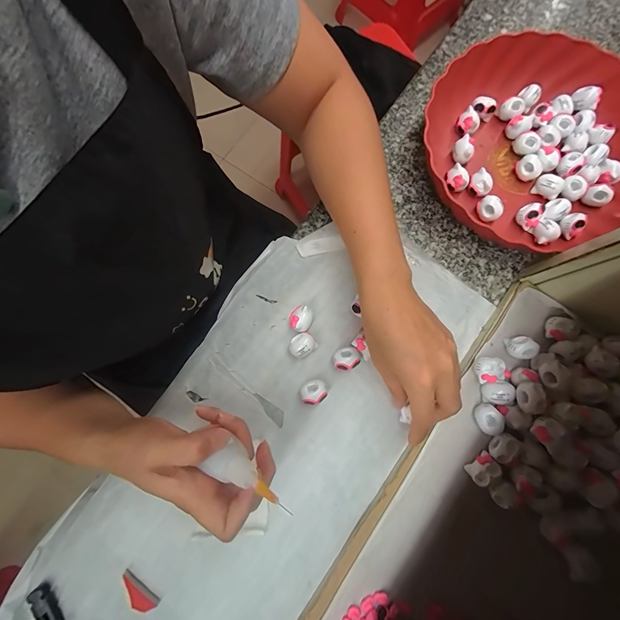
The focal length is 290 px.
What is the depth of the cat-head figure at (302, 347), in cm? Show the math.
Opposite edges: (290, 354), (313, 337)
Actual span ≈ 2.8 cm
Span in pixels = √((313 − 290)² + (354 − 337)²) = 29 px
Distance from the camera = focal length × actual span ÷ span in pixels = 290 × 2.8 ÷ 29 = 28.0 cm
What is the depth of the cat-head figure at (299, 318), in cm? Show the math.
Opposite edges: (301, 304), (301, 332)
Actual span ≈ 2.8 cm
Span in pixels = 332 − 304 = 28 px
Distance from the camera = focal length × actual span ÷ span in pixels = 290 × 2.8 ÷ 28 = 29.0 cm
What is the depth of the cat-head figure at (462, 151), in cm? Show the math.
Opposite edges: (463, 135), (463, 165)
Actual span ≈ 3.3 cm
Span in pixels = 165 − 135 = 30 px
Distance from the camera = focal length × actual span ÷ span in pixels = 290 × 3.3 ÷ 30 = 31.9 cm
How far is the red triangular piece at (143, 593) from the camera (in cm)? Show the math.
Opposite edges: (122, 575), (156, 606)
Actual span ≈ 4.0 cm
Span in pixels = √((156 − 122)² + (606 − 575)²) = 46 px
Distance from the camera = focal length × actual span ÷ span in pixels = 290 × 4.0 ÷ 46 = 25.2 cm
